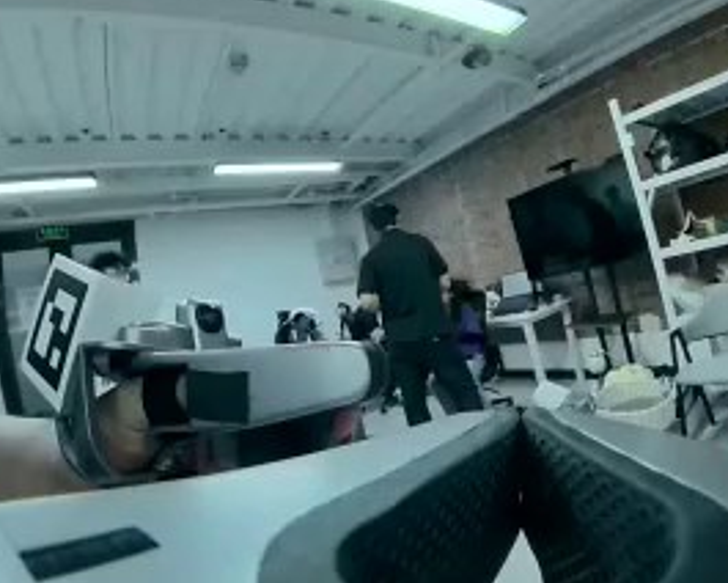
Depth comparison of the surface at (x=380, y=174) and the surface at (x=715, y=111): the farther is the surface at (x=380, y=174).
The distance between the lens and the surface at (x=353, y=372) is 0.17 m.
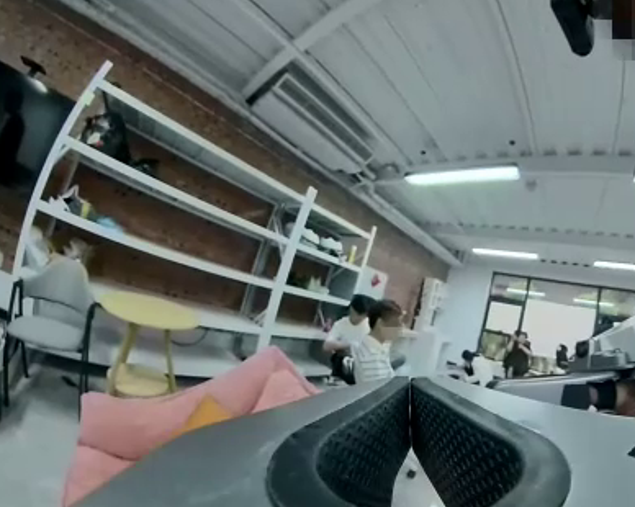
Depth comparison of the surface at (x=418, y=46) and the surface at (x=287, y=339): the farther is the surface at (x=287, y=339).
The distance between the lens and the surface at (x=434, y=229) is 4.50 m.
